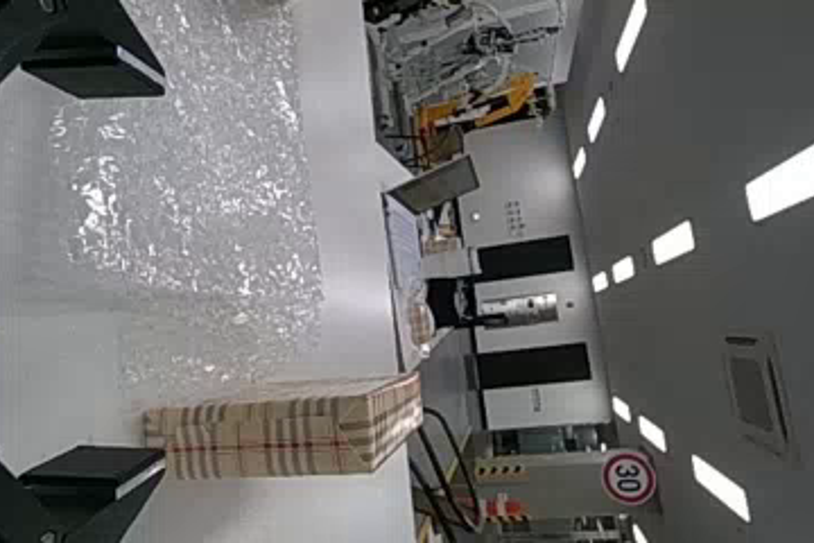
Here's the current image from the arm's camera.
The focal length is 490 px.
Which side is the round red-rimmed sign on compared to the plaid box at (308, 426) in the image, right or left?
right
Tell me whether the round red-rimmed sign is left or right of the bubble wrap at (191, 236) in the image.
right
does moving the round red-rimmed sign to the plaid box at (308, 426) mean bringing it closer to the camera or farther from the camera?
closer
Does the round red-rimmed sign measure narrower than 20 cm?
nope
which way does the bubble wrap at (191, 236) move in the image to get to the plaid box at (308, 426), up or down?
down
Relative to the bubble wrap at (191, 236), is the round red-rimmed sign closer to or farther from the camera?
farther
